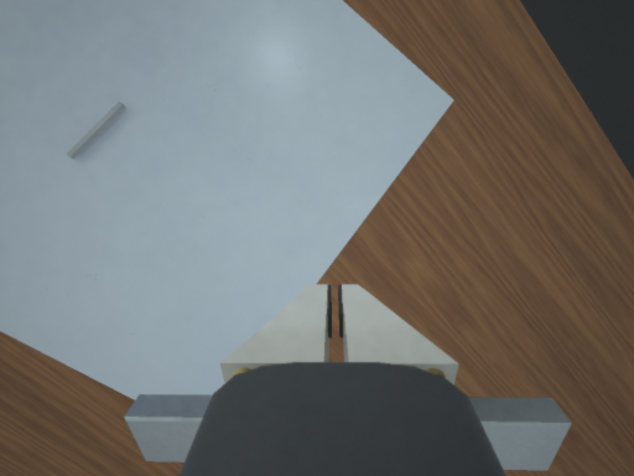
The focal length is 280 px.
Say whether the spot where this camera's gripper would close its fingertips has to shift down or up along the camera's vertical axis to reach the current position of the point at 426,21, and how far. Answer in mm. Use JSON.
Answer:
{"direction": "up", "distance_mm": 173}

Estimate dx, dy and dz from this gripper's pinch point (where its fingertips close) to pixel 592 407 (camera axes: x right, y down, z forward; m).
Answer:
(0.261, 0.142, 0.170)

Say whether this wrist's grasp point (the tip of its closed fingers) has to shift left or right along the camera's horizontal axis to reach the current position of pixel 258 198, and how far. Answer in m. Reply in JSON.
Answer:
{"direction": "left", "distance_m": 0.051}

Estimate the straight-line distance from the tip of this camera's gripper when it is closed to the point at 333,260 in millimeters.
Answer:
123

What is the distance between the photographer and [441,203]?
225 millimetres

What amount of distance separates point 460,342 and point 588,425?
17.1 centimetres

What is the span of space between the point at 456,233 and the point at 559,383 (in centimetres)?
18.5

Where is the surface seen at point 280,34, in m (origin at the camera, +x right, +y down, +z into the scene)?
(-0.025, -0.139, 0.194)

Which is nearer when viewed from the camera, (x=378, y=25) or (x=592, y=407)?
(x=378, y=25)

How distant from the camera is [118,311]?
224mm

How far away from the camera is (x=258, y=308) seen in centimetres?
23.2

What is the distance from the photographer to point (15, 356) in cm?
22.6

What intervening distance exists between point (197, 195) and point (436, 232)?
0.619 ft

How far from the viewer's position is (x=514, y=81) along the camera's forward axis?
211 mm

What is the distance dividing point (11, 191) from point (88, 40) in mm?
119

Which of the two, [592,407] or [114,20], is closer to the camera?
[114,20]

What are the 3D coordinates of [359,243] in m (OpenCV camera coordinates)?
(0.034, 0.004, 0.227)

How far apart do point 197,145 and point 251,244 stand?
82mm

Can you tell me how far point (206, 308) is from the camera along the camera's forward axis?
22.9 centimetres

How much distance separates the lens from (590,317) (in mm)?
255

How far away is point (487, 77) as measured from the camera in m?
0.209

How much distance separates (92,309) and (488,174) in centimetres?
32.9

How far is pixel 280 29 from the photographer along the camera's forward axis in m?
0.193

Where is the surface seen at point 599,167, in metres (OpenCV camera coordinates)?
(0.228, -0.056, 0.229)
